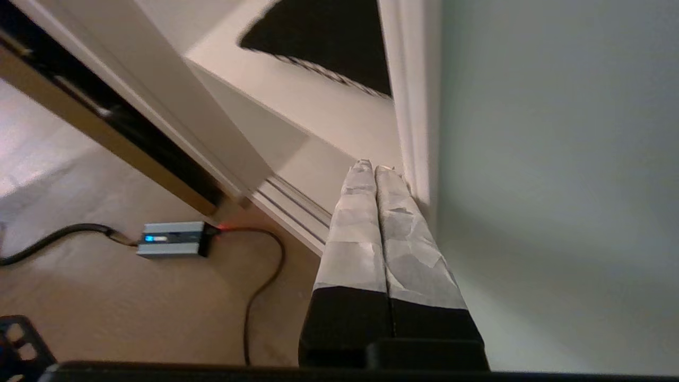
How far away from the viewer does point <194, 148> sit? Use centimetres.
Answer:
79.6 cm
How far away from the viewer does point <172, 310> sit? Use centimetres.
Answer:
99.4 cm
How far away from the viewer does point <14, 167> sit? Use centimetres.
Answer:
142.6 cm
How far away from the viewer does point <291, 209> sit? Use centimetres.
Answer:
97.8 cm
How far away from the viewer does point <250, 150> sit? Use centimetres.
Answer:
92.7 cm
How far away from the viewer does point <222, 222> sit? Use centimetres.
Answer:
108.9 cm
